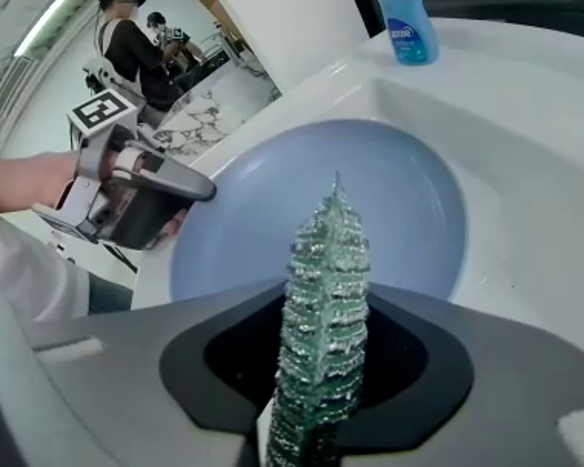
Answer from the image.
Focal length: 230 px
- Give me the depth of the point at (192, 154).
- 786 millimeters
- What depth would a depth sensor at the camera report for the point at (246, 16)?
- 307 millimeters
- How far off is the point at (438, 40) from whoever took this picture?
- 162 millimeters
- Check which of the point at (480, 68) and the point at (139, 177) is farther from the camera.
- the point at (139, 177)
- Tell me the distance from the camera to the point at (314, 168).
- 225 millimeters
